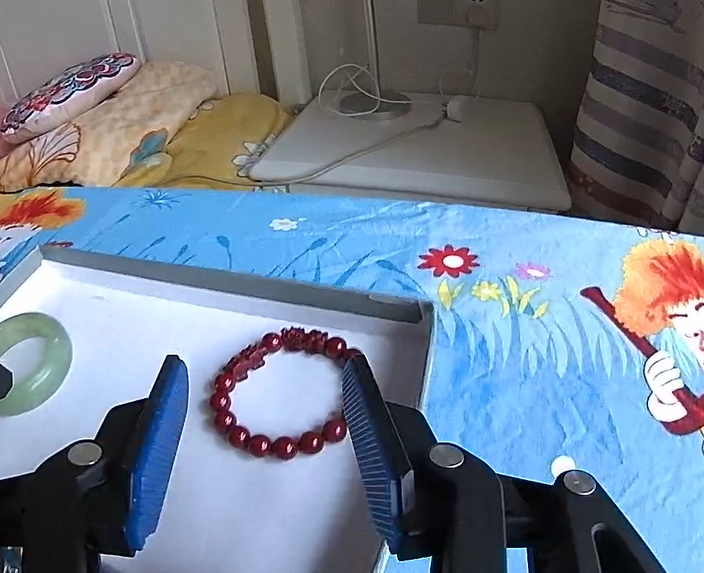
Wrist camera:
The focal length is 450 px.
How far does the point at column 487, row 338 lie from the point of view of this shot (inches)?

approx. 10.1 inches

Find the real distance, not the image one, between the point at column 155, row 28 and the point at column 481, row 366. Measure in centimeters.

approx. 112.2 centimeters

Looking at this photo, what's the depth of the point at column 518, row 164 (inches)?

approx. 27.8 inches

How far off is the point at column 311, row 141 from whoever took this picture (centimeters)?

approx. 79.1 centimeters

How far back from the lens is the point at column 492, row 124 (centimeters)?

approx. 81.4 centimeters

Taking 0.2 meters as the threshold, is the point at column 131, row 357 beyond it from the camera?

yes

